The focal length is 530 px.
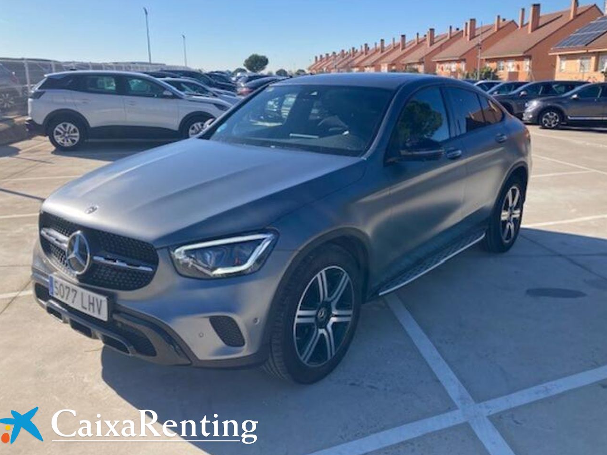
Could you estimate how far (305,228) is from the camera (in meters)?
2.76

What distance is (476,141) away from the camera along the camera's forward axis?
4.58 meters

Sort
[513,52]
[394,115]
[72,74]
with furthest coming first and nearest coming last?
[513,52]
[72,74]
[394,115]

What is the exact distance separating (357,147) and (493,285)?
1988 mm

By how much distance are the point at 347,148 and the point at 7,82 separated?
1690 cm

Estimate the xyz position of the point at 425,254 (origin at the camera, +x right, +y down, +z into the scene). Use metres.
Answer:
(0.92, 0.20, 3.97)

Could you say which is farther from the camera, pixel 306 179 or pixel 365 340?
pixel 365 340

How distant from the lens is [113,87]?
11714mm

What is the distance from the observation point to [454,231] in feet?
14.3

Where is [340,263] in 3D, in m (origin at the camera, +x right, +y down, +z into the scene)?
(0.21, 0.21, 3.05)

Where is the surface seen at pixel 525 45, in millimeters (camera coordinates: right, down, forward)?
(20549, -16899, 48339)

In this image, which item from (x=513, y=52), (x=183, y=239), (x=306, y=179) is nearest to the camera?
(x=183, y=239)

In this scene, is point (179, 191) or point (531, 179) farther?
point (531, 179)

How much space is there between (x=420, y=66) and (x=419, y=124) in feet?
233

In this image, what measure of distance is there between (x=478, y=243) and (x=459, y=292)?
1.23 metres

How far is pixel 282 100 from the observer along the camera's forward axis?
168 inches

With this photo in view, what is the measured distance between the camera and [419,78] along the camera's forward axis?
417cm

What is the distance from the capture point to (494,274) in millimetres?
4829

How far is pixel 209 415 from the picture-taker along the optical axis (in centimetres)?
287

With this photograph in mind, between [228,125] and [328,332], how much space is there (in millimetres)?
2038

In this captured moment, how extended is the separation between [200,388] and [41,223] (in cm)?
139

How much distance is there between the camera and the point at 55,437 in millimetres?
2718

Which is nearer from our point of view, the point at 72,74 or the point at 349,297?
the point at 349,297
